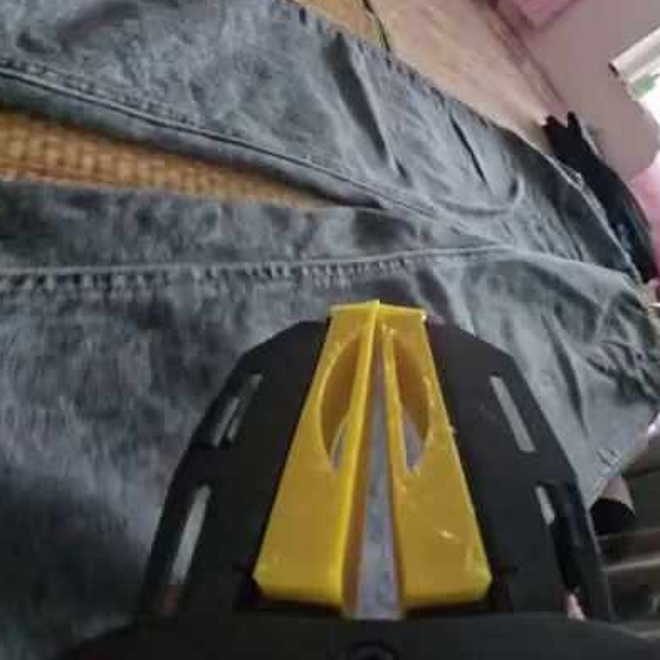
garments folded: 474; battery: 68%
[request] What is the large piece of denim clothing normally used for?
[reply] It is worn on the legs and lower body as everyday clothing.
[request] Given 0.1 meters, is the point at (178, 417) nearer the camera than that?
[reply] no
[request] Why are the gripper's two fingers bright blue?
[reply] They're yellow, not blue.
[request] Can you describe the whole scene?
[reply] A pair of gray jeans is spread out over a woven mat, with a black and yellow gripper in front of it. Behind it are a pale floor, some dark fabric and a pinkish wall, with bright light coming from the right.
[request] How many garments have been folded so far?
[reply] 474 garments
